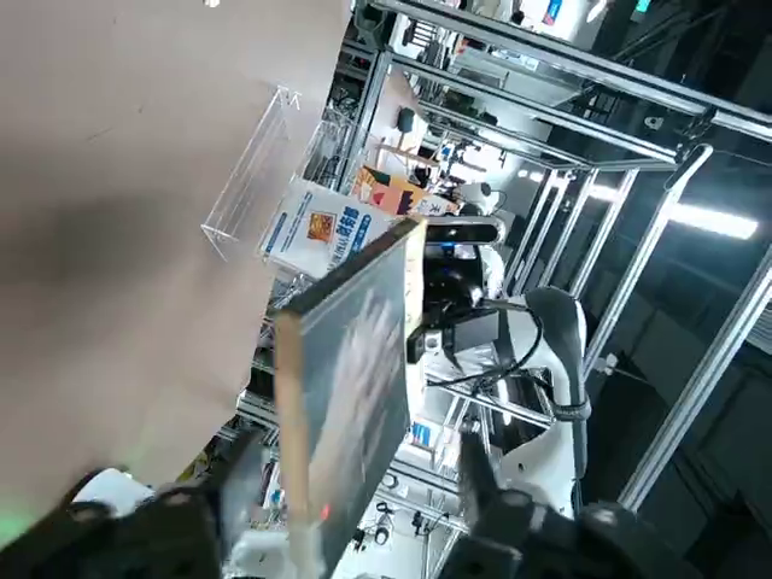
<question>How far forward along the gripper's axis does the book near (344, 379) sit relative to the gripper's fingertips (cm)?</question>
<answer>9.4</answer>
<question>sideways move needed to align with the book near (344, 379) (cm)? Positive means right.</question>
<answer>-1.7</answer>
